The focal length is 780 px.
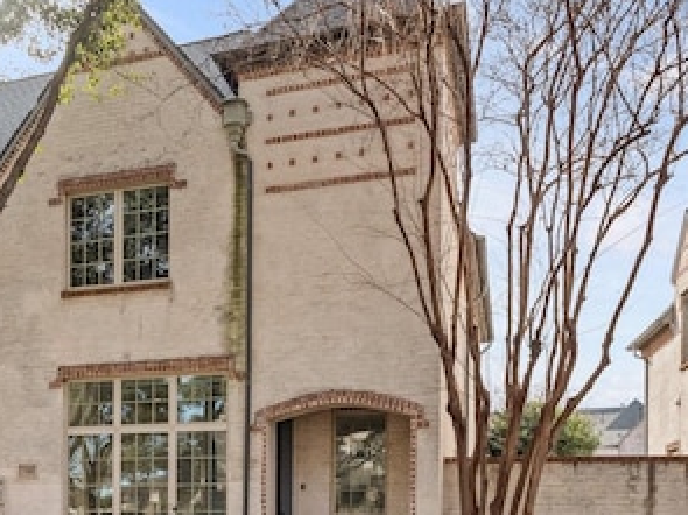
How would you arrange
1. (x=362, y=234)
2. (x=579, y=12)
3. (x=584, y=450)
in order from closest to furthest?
(x=579, y=12)
(x=362, y=234)
(x=584, y=450)

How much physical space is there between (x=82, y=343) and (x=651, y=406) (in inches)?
757

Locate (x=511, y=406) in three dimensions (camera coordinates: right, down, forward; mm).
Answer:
(2035, 1844, 9625)

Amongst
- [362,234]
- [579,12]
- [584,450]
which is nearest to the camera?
[579,12]

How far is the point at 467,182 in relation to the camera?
10.0 m

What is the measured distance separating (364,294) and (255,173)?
2537 mm

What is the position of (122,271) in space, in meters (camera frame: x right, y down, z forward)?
(-3.50, 0.23, 12.12)

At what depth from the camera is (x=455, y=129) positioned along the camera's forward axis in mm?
12314

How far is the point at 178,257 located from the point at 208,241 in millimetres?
554

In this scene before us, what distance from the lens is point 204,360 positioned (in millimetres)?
11428

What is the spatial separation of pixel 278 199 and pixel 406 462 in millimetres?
4367

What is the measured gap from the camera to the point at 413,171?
11220mm

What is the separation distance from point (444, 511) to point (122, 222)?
6.58 metres

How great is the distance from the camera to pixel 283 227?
1157 cm

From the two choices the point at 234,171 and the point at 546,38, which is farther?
the point at 234,171

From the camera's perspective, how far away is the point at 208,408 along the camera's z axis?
37.5ft

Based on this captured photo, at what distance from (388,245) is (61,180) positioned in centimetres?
548

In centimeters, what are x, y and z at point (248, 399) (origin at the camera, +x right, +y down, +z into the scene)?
(-141, 208, 1117)

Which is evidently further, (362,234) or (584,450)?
(584,450)

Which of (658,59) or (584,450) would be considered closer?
(658,59)

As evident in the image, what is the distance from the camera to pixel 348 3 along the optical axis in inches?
410

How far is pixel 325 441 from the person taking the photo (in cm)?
1185

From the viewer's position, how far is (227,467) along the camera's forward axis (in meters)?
11.1
